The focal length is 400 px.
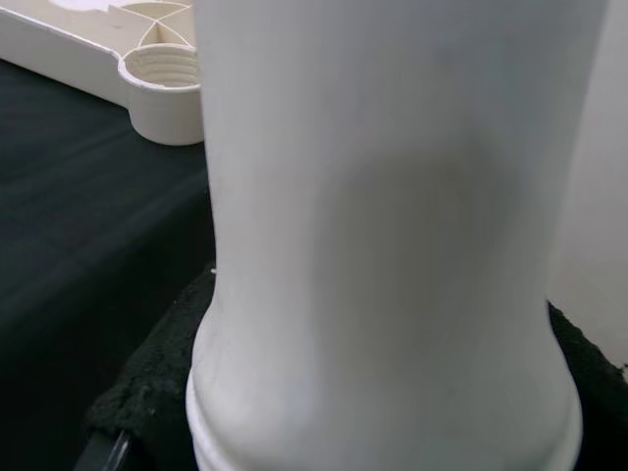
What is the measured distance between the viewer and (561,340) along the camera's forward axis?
0.067 m

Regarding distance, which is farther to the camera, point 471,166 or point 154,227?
point 154,227

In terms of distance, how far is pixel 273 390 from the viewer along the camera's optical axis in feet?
0.181

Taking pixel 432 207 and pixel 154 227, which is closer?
pixel 432 207

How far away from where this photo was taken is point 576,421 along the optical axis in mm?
62

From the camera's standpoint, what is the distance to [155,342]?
0.212 ft

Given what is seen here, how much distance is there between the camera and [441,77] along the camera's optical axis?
46 mm

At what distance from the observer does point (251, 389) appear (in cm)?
5.6

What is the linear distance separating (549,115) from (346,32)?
0.091ft

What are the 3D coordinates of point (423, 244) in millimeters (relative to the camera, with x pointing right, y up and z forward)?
(14, -1, 53)

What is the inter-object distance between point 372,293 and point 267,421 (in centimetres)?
2.2

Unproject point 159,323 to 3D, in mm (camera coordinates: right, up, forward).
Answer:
(-27, -15, 69)

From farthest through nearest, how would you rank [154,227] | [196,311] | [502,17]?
[154,227], [196,311], [502,17]

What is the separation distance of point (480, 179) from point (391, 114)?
0.014 meters

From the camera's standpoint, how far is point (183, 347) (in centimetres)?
6.4

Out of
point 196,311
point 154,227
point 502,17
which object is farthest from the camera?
point 154,227

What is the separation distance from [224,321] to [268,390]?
1.3 centimetres

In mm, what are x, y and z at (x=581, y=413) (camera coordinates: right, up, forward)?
(41, -27, 62)

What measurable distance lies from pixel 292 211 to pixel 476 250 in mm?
26

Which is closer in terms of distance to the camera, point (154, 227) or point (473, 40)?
point (473, 40)

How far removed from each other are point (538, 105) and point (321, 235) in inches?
1.15

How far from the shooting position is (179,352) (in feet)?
0.208

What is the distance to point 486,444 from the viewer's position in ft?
0.184
